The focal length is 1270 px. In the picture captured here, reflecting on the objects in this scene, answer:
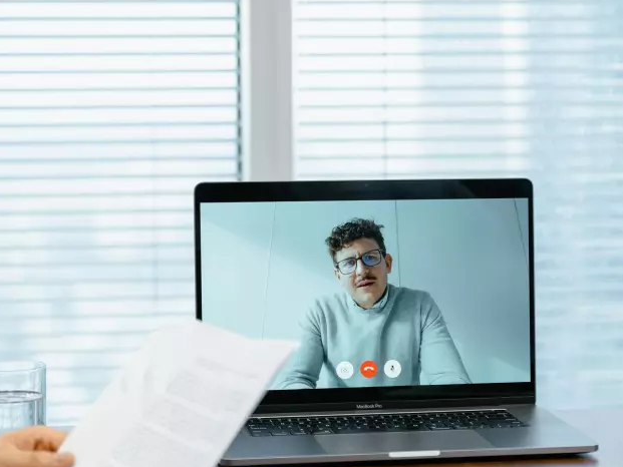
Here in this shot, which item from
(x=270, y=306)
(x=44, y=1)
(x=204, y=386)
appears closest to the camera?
(x=204, y=386)

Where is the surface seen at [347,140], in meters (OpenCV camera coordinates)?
(0.07, -0.19, 2.58)

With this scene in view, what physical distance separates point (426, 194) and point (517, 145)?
97 cm

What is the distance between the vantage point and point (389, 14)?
2580mm

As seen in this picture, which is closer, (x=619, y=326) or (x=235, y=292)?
(x=235, y=292)

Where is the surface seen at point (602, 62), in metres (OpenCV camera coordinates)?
(0.61, -0.36, 2.64)

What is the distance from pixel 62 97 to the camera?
8.29 feet

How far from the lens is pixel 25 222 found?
8.31 ft

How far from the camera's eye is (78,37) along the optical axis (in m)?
2.52

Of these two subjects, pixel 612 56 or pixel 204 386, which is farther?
pixel 612 56

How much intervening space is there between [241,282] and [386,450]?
1.19 feet

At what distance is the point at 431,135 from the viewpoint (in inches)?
102

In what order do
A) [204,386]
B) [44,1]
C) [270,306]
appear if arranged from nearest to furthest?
[204,386]
[270,306]
[44,1]

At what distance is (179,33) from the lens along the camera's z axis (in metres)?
2.55

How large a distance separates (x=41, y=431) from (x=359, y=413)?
0.50m

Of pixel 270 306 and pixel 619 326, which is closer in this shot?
pixel 270 306

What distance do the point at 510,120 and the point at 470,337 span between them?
103cm

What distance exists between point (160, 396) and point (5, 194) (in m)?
1.46

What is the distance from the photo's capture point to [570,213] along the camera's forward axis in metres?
2.65

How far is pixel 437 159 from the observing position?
2.60 meters

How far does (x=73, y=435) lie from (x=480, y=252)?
692 mm

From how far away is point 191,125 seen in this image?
8.40 ft

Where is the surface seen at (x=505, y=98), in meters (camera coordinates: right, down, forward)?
(0.40, -0.28, 2.62)
